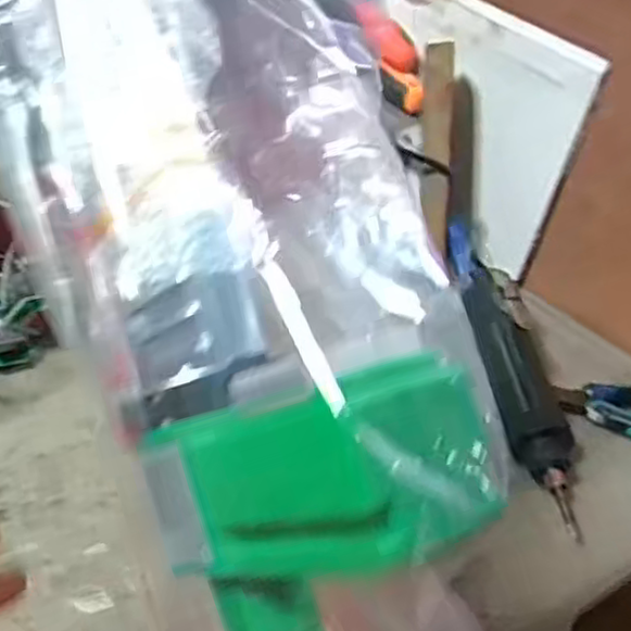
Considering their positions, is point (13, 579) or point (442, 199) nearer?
point (13, 579)

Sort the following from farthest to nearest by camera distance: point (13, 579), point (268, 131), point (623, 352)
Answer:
point (623, 352), point (268, 131), point (13, 579)

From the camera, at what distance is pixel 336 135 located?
302mm

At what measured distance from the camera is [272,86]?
11.92 inches

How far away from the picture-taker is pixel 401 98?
28.29 inches

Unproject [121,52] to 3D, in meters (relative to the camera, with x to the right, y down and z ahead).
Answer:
(-0.061, -0.079, 0.239)

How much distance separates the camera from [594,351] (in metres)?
0.644

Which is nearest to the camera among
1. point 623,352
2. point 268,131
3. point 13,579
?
point 13,579

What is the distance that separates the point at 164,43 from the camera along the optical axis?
9.63 inches

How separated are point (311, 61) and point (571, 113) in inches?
15.22

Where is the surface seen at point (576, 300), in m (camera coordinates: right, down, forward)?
(0.223, -0.008, 0.682)

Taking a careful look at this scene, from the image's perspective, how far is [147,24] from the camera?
0.794 feet

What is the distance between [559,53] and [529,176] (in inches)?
3.71

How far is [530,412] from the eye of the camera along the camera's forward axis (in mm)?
533

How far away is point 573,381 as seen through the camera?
0.625 m

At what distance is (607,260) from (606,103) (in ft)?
0.394

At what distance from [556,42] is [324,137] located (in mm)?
389

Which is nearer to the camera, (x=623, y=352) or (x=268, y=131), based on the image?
(x=268, y=131)

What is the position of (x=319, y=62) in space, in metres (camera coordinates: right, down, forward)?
(0.000, -0.092, 0.295)

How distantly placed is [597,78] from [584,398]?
234 millimetres

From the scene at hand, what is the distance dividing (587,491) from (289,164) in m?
0.344

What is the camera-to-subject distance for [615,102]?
1.948 ft
